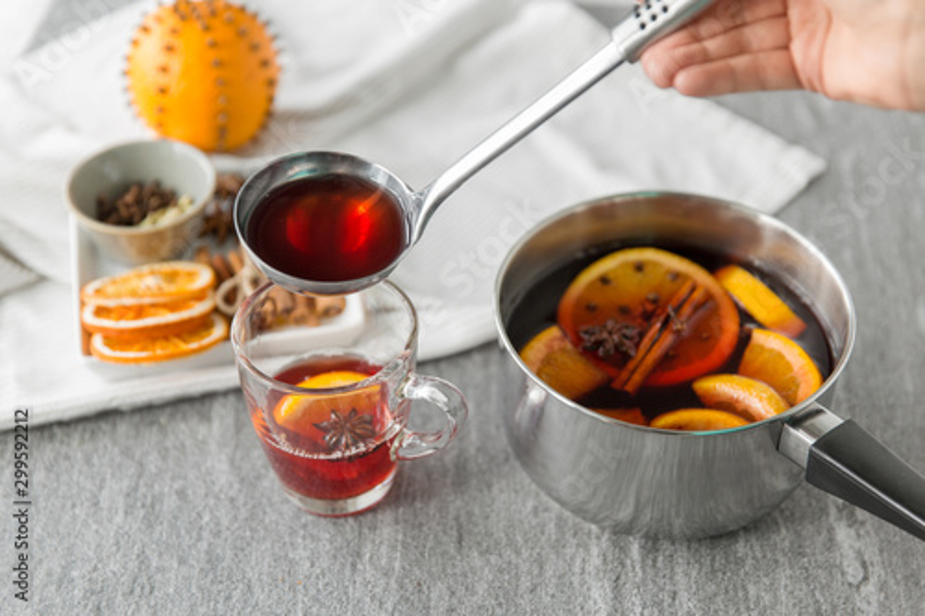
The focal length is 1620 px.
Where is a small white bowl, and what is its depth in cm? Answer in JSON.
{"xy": [141, 171], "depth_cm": 89.0}
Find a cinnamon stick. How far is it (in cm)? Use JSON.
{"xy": [661, 335], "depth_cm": 76.2}
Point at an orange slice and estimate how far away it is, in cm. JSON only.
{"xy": [646, 298], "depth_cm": 78.0}
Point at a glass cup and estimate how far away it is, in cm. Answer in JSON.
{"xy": [337, 394], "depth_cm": 70.9}
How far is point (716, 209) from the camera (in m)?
0.781
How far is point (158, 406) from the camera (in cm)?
80.7
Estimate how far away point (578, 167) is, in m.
0.924
